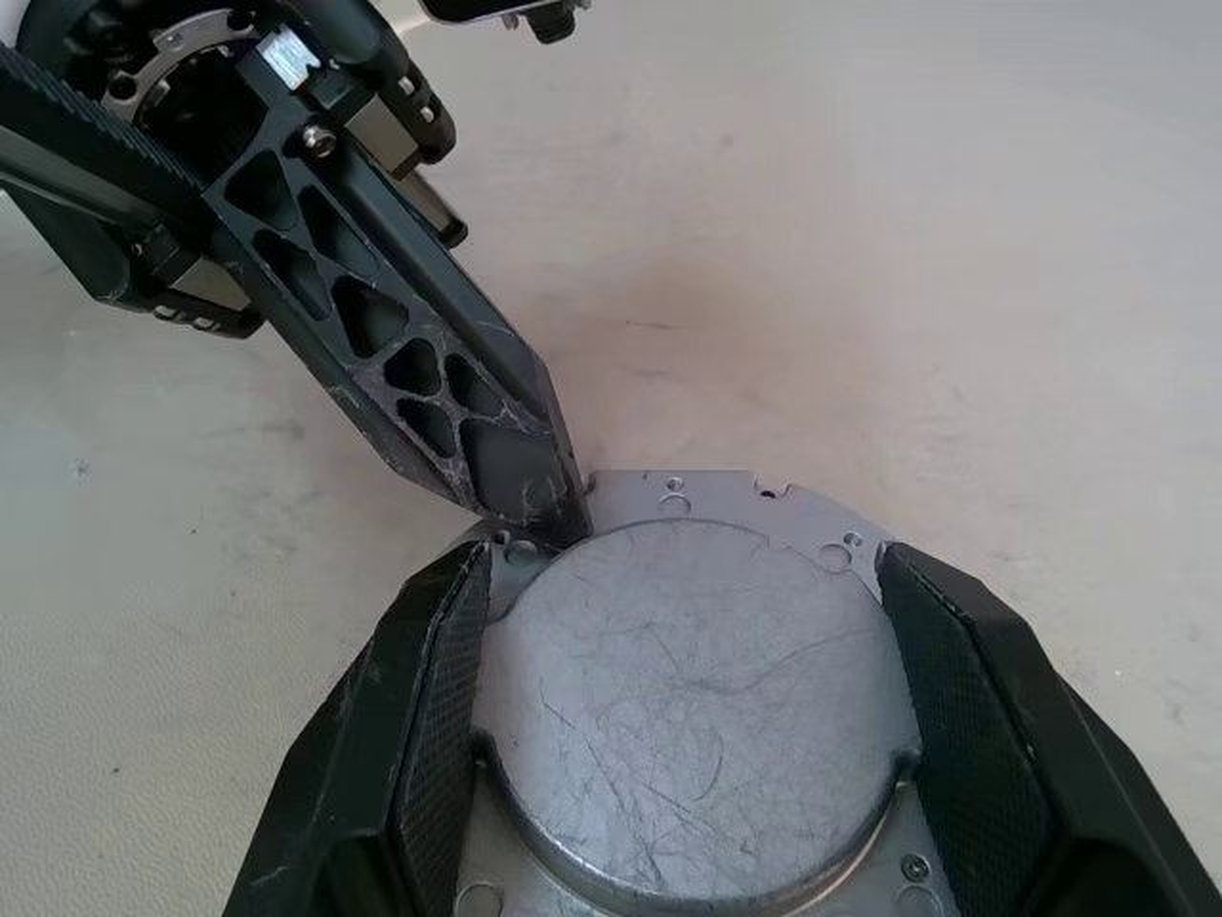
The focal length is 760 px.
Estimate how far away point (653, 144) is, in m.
0.232
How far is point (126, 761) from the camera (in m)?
0.126
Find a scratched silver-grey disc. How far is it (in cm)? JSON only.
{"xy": [694, 707], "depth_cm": 9.0}
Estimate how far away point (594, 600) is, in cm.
10.0
